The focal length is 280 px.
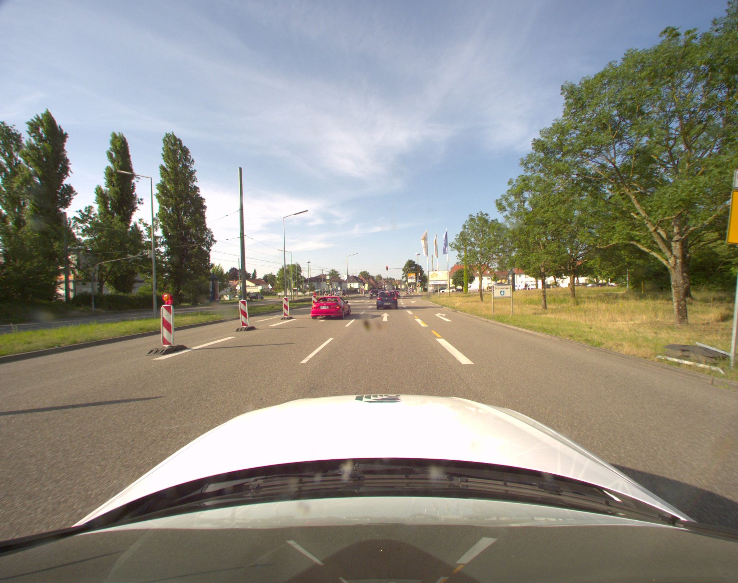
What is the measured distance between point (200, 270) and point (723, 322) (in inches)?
2379

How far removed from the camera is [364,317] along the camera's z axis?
1530cm

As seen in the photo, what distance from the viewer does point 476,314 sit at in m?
15.6

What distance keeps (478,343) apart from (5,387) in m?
9.53

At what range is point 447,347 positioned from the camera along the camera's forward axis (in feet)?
23.6

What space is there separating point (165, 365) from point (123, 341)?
4.62m

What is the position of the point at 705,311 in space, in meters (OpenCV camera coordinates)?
(13.76, 0.88, 11.45)

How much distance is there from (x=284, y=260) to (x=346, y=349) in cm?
2069

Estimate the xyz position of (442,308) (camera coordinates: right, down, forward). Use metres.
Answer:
(5.42, 1.48, 22.01)

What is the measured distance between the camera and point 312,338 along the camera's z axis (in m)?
8.85

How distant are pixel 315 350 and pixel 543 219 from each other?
15549mm

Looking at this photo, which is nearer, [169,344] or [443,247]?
[169,344]

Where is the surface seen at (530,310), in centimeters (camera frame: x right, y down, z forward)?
(965, 125, 1711)

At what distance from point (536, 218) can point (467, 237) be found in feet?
47.0

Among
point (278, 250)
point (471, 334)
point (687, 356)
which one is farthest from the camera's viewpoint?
point (278, 250)

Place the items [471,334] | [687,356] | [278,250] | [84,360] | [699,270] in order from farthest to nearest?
[278,250] → [699,270] → [471,334] → [84,360] → [687,356]

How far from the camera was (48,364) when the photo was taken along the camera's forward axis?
5966 millimetres

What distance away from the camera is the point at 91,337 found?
325 inches

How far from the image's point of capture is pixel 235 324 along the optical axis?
12.8 metres

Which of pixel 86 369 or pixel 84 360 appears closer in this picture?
pixel 86 369

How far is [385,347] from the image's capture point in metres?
7.21

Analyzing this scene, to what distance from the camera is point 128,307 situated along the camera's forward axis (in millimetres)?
30526

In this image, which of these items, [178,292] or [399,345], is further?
[178,292]
